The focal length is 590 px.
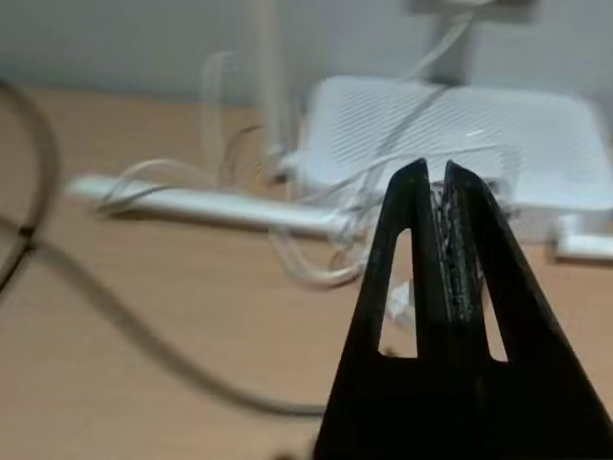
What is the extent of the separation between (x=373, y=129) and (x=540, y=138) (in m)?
0.116

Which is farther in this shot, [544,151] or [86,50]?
[86,50]

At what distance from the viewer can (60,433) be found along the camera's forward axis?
0.301m

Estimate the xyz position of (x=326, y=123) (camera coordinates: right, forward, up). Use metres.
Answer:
(0.015, 0.411, 0.074)

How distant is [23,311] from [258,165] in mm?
168

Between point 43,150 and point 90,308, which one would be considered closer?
point 90,308

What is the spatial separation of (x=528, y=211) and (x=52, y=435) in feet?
0.918

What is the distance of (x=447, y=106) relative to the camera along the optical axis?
420mm

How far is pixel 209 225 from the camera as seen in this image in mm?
388

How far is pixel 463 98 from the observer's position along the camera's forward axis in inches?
16.86

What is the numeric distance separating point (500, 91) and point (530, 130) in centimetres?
5.7

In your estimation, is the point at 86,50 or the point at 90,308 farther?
the point at 86,50

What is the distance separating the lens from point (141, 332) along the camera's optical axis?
0.338 metres

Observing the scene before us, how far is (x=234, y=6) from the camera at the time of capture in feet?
1.402

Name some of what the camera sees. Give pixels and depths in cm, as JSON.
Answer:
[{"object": "router", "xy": [530, 135], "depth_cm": 38.9}]

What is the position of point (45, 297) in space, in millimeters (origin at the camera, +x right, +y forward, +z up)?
(-147, 361, -38)

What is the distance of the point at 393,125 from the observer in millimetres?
404

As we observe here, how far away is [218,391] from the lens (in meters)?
0.307
